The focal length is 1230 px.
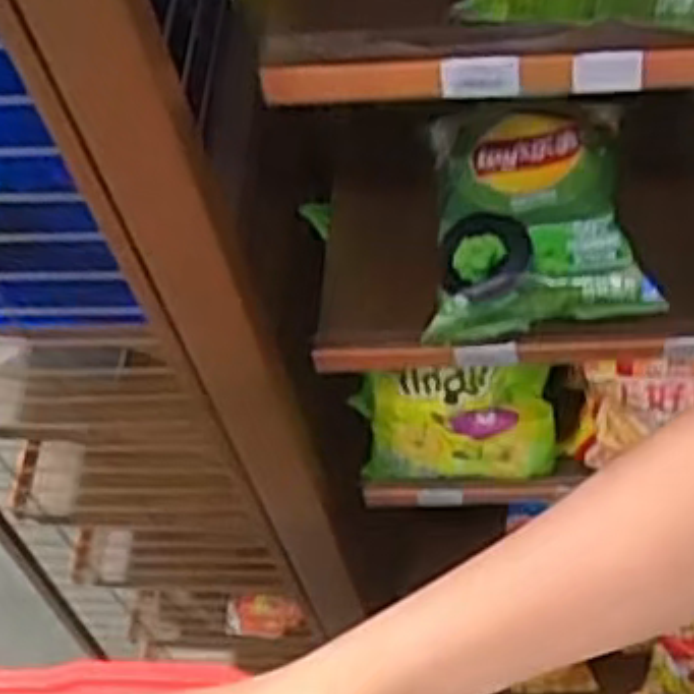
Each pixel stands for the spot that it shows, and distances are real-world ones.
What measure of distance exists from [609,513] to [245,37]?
0.609 m

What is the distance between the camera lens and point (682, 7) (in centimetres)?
74.2

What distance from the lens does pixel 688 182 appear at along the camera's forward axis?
95.8cm

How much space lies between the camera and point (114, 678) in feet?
2.668

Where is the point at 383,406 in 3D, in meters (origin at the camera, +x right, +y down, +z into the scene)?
(0.033, 0.051, 1.054)

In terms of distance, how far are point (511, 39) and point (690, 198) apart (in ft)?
0.899

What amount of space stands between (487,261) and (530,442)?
23.6 centimetres

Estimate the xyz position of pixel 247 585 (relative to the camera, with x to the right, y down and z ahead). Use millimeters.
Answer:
(-99, 240, 1243)

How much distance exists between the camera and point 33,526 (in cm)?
113.7

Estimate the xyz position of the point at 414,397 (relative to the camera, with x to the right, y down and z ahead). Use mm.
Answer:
(57, 43, 1026)

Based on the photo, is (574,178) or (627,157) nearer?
(574,178)

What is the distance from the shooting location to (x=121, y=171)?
68.9 cm

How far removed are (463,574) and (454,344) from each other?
0.411 metres

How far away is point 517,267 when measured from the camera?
2.809 ft

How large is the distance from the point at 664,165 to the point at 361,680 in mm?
635

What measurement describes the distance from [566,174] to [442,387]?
8.24 inches

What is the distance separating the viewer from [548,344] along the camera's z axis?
35.17 inches

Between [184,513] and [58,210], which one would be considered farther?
[184,513]

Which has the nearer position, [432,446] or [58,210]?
[58,210]

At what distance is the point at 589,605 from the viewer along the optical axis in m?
0.481

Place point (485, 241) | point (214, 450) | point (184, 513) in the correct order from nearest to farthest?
point (485, 241) < point (214, 450) < point (184, 513)

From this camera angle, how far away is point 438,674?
18.73 inches

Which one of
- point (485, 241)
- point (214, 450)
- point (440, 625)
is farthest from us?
point (214, 450)
